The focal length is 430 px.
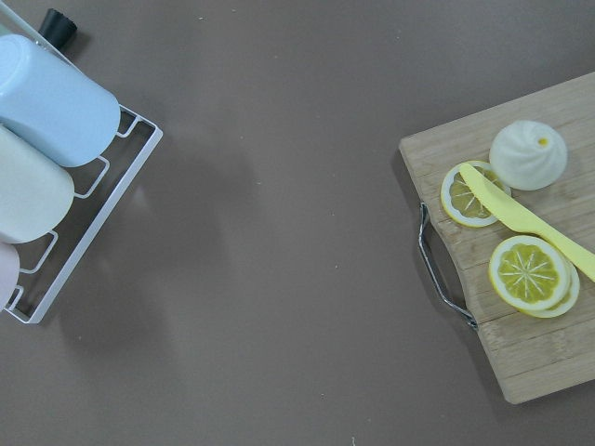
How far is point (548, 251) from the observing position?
341 millimetres

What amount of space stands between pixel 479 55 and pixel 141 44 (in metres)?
0.355

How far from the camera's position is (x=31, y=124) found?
1.028 ft

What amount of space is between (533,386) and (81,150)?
0.401 metres

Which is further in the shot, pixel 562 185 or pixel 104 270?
pixel 104 270

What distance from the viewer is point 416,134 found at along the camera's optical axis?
39.7 centimetres

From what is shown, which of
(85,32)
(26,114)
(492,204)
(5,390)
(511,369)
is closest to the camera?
(26,114)

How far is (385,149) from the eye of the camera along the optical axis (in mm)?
412

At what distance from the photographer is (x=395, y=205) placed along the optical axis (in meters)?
0.398

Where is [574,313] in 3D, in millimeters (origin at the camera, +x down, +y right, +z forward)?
(70, 220, 343)

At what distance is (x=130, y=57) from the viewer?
1.558ft

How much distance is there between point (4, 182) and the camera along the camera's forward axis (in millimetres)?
305

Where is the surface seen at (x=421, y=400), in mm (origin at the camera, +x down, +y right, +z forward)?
(144, 102, 357)

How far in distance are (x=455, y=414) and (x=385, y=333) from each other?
8.3 centimetres

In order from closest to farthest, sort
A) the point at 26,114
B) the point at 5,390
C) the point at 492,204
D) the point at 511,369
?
the point at 26,114 < the point at 511,369 < the point at 492,204 < the point at 5,390

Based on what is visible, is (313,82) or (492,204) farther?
(313,82)

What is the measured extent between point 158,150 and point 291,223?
160mm

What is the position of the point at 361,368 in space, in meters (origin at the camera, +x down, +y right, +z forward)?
(0.122, 0.054, 0.369)

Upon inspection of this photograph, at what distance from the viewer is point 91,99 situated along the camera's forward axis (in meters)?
0.337

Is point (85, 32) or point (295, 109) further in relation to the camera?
point (85, 32)

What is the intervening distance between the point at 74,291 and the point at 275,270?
0.651ft

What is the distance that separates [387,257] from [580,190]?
17.2 cm

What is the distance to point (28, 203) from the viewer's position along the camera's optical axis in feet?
1.057
